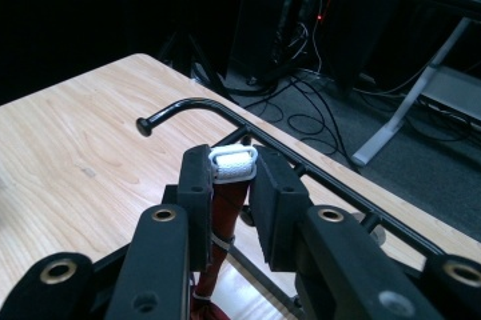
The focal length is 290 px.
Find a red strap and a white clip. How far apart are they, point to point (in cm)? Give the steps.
Red strap: at (226, 203), depth ≈ 12.3 cm
White clip: at (231, 162), depth ≈ 10.0 cm
Gap in the image plane ≈ 1.8 cm
Depth gap = 12.3 − 10.0 = 2.3 cm
Distance = √(gap in the image plane² + depth gap²) = √(1.8² + 2.3²) = 2.9 cm
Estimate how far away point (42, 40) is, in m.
1.081
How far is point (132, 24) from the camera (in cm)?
135.4
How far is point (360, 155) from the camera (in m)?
1.337
